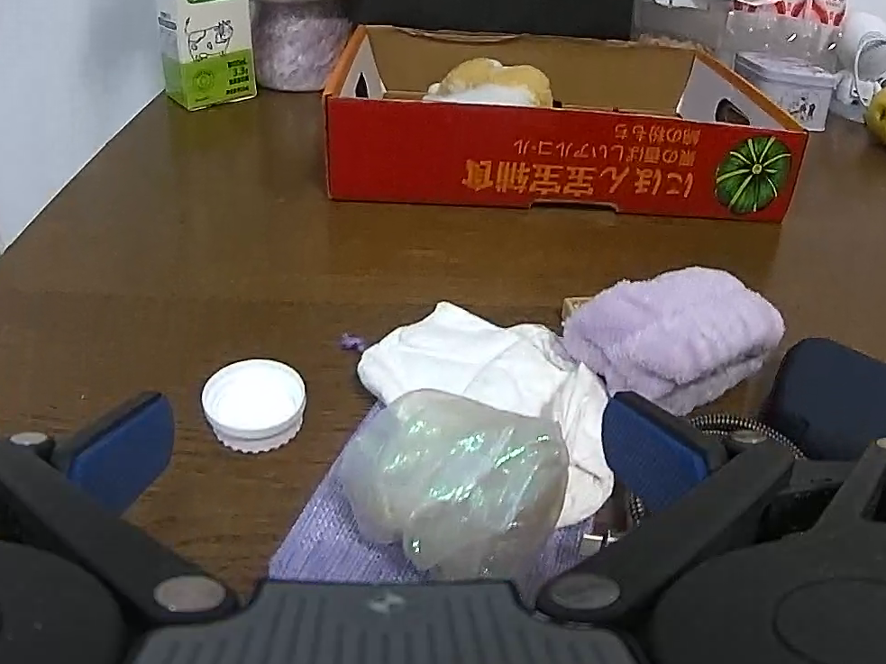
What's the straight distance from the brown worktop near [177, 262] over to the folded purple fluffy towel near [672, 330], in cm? approx 26.9 centimetres
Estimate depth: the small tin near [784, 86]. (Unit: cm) Close to 59.1 centimetres.
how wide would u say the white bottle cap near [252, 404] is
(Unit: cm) Just about 4.1 centimetres.
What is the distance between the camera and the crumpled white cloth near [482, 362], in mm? The depth is 268 millimetres.
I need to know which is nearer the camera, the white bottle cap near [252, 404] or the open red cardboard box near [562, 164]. The white bottle cap is the nearer one.
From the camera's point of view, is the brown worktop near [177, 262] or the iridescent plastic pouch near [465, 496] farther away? The brown worktop, it's more distant.
